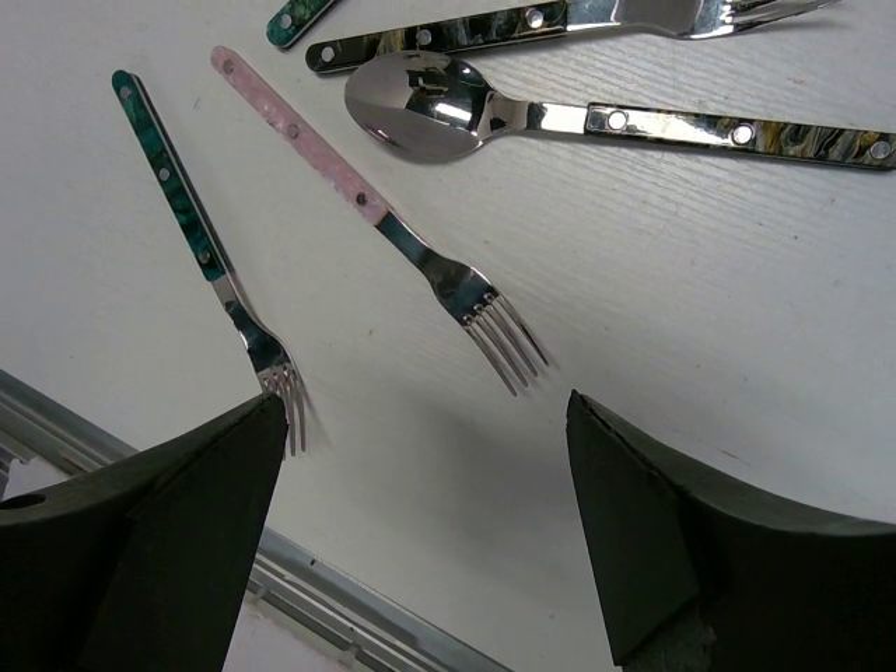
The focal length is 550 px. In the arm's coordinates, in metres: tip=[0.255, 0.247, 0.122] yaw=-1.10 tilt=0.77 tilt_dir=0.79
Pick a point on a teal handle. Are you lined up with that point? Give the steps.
Teal handle: at (147, 126)
Going straight down, the gripper lands at: (503, 344)
Gap right in the picture ≈ -0.182 m
Gap up in the picture ≈ 0.104 m
Picture right, in the arm's axes = (cos(yaw), sin(yaw)) = (cos(-1.10), sin(-1.10)) = (0.454, -0.891)
Picture up, in the arm's axes = (-sin(yaw), cos(yaw)) = (0.891, 0.454)
Move = gap right · picture right + gap up · picture up = -0.182 · (0.454, -0.891) + 0.104 · (0.891, 0.454) = (0.010, 0.209) m
Target = tip + move = (0.255, 0.247) + (0.010, 0.209) = (0.265, 0.456) m
Length of the move = √(0.010² + 0.209²) = 0.209 m
Lined up (within 0.02 m)? 0.209 ≥ 0.02, so no
